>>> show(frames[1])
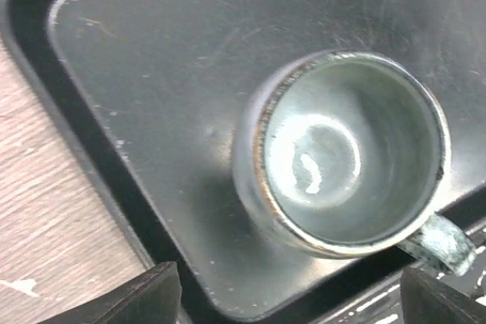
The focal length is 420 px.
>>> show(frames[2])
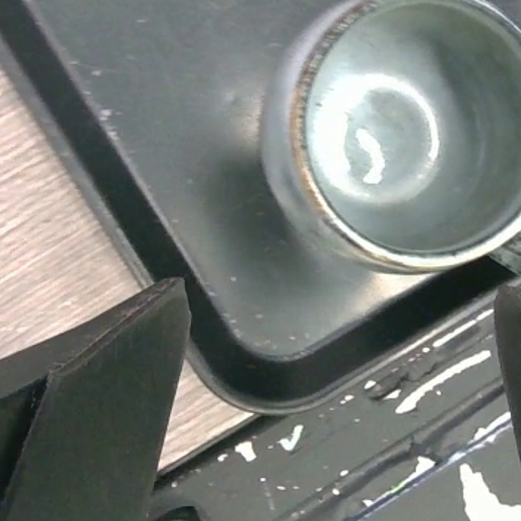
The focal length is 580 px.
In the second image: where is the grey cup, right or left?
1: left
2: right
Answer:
2
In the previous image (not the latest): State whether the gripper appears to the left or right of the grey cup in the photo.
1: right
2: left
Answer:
2
